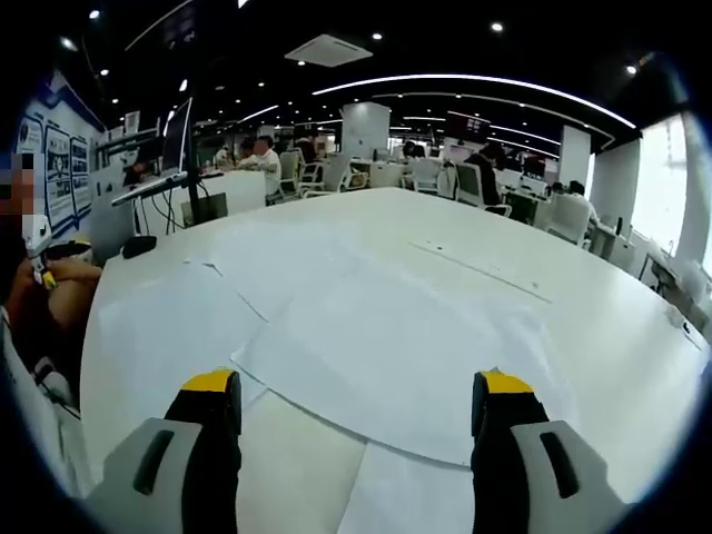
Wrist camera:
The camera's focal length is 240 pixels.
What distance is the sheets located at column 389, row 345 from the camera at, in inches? I'd estimate 8.4 in.
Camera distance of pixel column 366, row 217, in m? Roughly 0.580 m from the viewpoint.
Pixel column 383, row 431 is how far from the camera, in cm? Roughly 13.6 cm.
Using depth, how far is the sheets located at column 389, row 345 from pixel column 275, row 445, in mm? It's about 136 mm.
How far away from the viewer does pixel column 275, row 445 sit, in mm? 120 mm, roughly.
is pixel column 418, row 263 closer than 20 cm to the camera No
